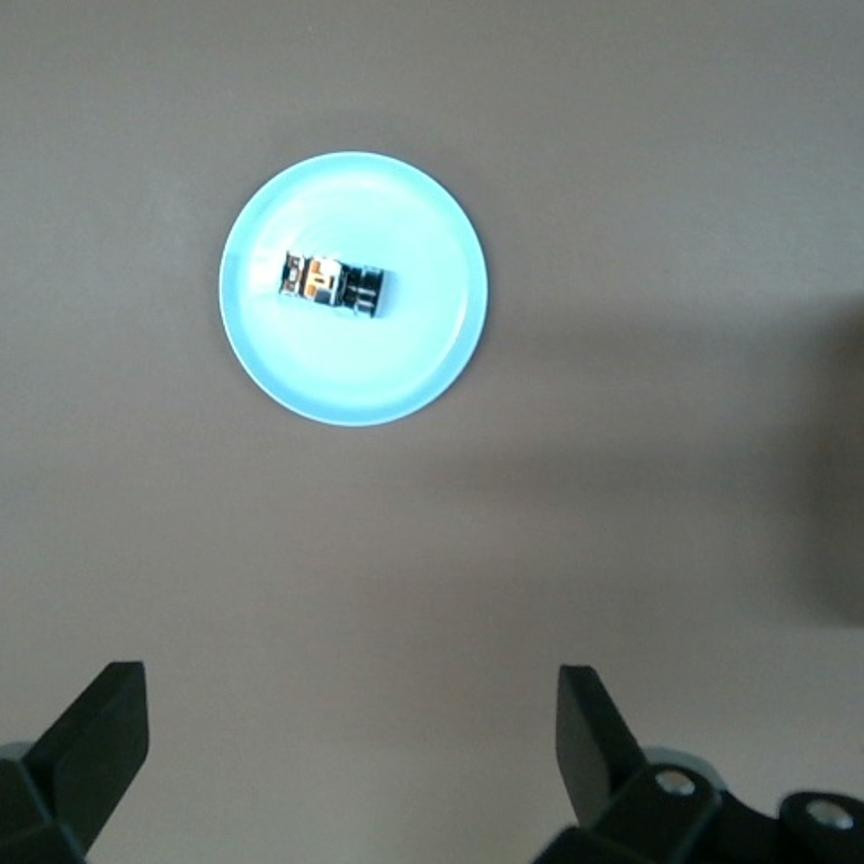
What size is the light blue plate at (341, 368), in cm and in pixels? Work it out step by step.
True span ≈ 18.6 cm
Opposite edges: (353, 153), (353, 425)
Apparent span = 425 - 153 = 272 px
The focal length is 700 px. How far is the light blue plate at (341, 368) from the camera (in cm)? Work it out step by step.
Depth = focal length · true span / apparent span = 700 · 18.6 / 272 = 47.9 cm
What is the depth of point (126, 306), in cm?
50.3
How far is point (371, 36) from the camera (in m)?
0.465
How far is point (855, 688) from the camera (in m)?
0.553
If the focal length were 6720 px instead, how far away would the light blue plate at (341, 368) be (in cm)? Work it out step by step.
Depth = focal length · true span / apparent span = 6720 · 18.6 / 272 = 459.5 cm
